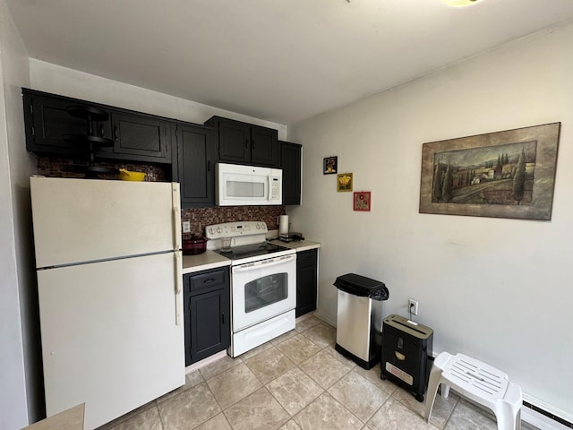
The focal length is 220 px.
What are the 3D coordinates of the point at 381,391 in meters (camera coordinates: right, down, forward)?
(0.75, 1.39, 1.73)

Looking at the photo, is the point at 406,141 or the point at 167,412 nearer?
the point at 167,412

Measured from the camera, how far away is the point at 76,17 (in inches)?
49.5

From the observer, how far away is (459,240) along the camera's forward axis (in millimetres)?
1680

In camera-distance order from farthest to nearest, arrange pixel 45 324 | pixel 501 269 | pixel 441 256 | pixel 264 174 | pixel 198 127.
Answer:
pixel 264 174 → pixel 198 127 → pixel 441 256 → pixel 501 269 → pixel 45 324

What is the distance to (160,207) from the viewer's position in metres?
1.55

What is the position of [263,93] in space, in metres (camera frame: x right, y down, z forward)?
(-0.23, -1.20, 2.17)

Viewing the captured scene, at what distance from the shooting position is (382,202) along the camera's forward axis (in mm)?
2131

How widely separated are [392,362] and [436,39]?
2.36m

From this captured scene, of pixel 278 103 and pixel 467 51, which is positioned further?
pixel 278 103

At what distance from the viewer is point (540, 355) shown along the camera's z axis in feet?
4.57

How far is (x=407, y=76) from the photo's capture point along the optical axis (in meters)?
1.85

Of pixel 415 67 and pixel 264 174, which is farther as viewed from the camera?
pixel 264 174

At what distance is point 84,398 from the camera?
1.37 m

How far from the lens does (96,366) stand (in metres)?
1.39

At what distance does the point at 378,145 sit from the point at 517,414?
6.72 ft

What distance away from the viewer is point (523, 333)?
144 centimetres

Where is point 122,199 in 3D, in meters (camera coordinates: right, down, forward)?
(-1.06, -0.10, 1.41)

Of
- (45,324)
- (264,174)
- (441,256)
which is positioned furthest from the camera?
(264,174)

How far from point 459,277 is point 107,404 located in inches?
103

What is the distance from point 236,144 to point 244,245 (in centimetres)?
117

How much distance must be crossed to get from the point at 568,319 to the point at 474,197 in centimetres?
86

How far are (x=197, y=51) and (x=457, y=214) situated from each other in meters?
2.24
